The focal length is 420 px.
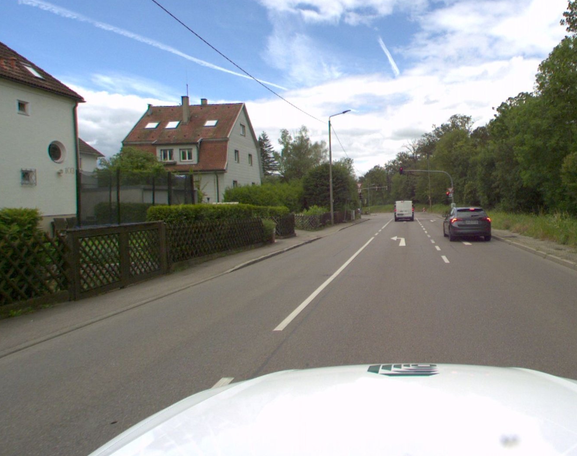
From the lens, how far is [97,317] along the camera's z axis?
741 cm

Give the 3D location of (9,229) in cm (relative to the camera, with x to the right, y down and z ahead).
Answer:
(-426, 0, 814)

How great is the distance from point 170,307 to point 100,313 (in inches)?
38.1

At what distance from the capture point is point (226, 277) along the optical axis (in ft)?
36.3

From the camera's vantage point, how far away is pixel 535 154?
2419 cm

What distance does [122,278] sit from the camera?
1257cm

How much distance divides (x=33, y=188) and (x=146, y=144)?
851 inches

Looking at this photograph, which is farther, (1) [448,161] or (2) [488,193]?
(1) [448,161]

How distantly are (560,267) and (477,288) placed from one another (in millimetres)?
3296

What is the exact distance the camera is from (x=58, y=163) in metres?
23.1

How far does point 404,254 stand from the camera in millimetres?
12999

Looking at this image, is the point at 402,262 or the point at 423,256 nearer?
the point at 402,262

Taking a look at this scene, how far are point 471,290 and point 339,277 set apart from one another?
3.08 m

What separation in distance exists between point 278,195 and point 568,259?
91.0ft

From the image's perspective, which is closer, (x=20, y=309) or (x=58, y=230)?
(x=20, y=309)

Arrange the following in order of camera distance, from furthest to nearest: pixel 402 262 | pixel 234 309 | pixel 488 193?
pixel 488 193 → pixel 402 262 → pixel 234 309

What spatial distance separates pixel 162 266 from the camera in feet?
39.3

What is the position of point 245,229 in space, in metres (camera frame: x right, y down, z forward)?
(-1.45, 0.06, 17.24)

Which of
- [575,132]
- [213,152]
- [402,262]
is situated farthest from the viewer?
[213,152]

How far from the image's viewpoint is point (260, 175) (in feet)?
168

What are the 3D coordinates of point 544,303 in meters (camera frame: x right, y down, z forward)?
(3.82, 1.16, 5.68)

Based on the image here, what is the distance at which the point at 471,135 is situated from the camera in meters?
67.0

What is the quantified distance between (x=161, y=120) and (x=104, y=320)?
4079 cm
